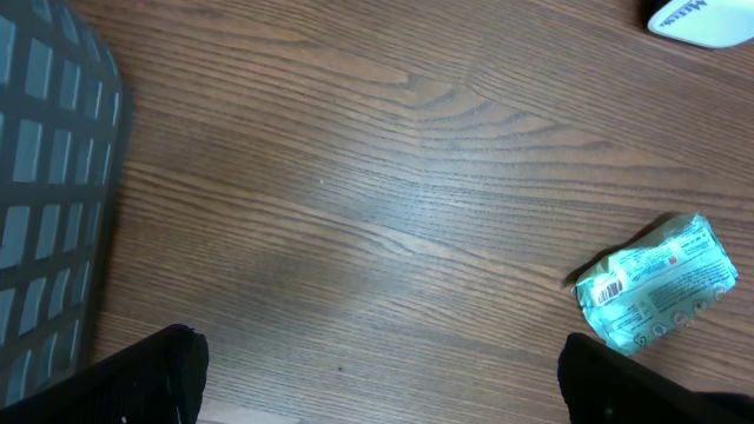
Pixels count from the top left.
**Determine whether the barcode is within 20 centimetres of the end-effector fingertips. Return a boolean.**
False

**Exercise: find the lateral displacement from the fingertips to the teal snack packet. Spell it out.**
Twenty-four centimetres right

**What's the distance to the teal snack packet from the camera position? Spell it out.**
Thirty-two centimetres

